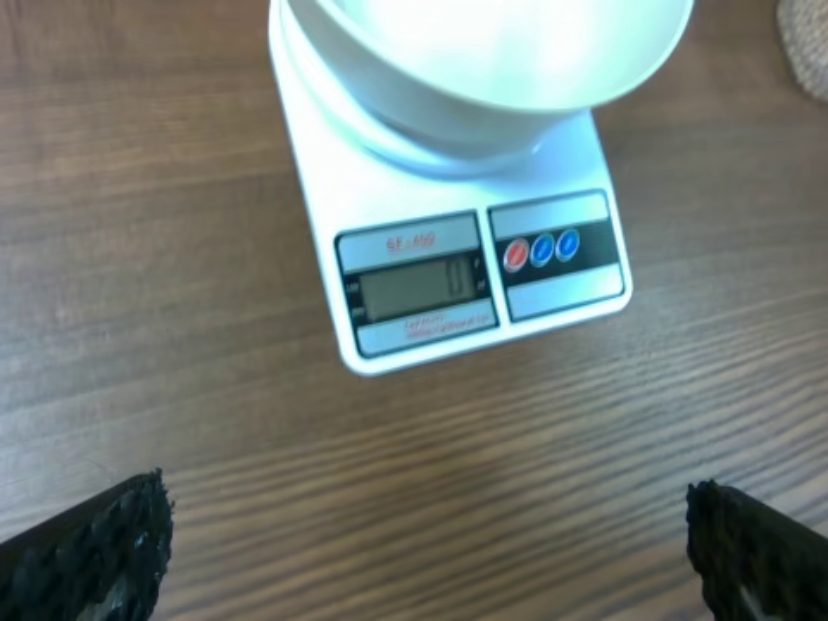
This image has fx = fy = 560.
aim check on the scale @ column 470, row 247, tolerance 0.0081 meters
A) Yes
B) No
B
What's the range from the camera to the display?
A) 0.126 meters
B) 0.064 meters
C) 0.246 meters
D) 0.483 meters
C
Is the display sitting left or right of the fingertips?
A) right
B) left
B
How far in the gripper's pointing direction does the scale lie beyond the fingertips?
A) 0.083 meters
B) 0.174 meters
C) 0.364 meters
B
